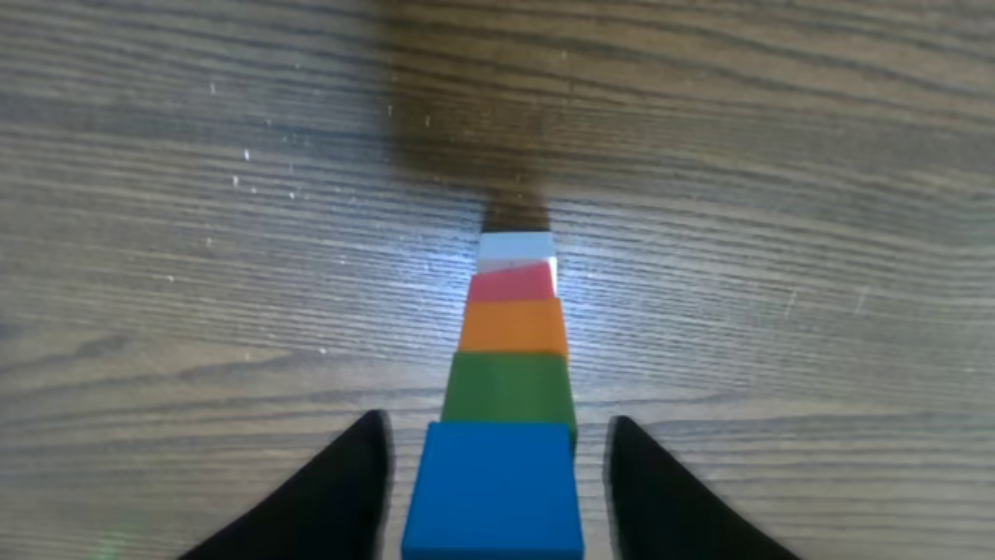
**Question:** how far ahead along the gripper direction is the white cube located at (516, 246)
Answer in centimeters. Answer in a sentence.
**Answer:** In the gripper's forward direction, the gap from the tips to the white cube located at (516, 246) measures 8.5 centimeters.

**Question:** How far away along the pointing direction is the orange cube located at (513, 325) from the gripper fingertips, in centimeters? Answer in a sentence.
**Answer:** To be level with the orange cube located at (513, 325), the gripper must still advance 3.4 centimeters.

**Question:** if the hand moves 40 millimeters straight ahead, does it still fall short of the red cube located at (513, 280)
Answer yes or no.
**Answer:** Yes.

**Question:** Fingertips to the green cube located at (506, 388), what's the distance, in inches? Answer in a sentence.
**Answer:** Distance from the claw tips to the green cube located at (506, 388) is estimated at 0.5 inches.

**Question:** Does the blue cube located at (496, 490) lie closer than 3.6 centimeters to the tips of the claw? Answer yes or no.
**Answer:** Yes.

